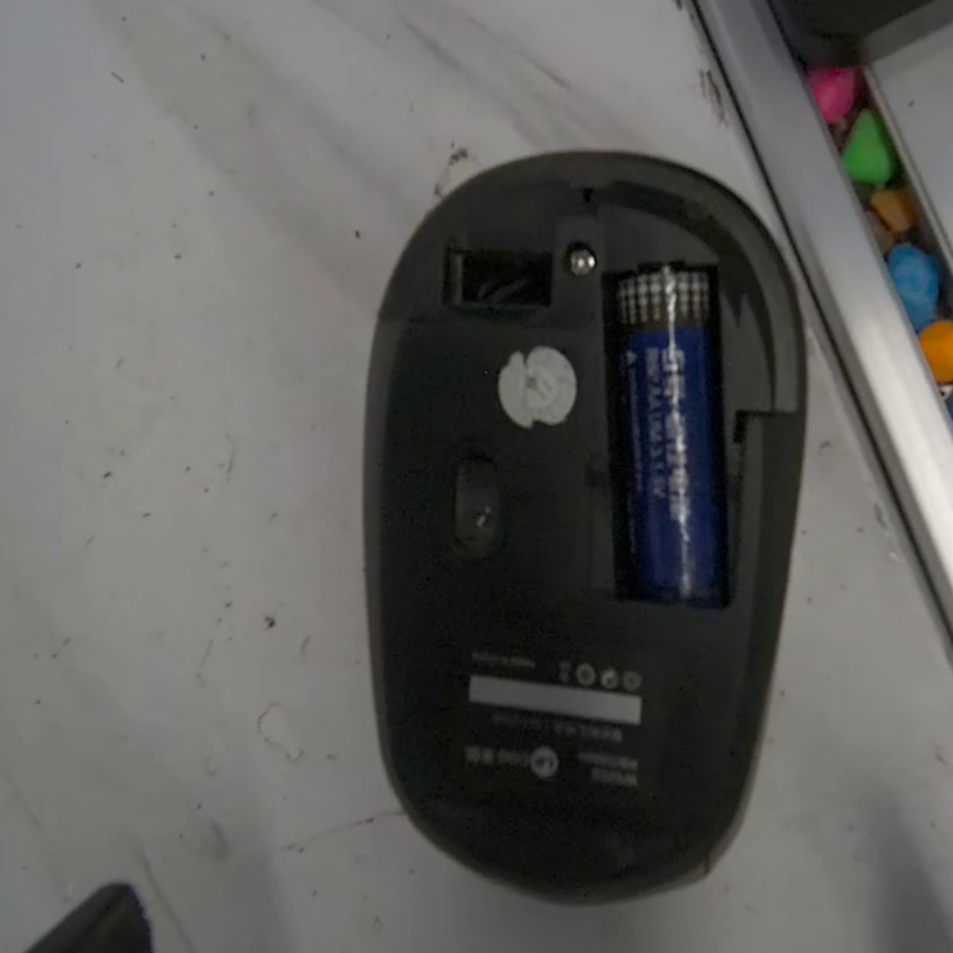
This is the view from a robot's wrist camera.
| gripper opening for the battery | 12 mm |
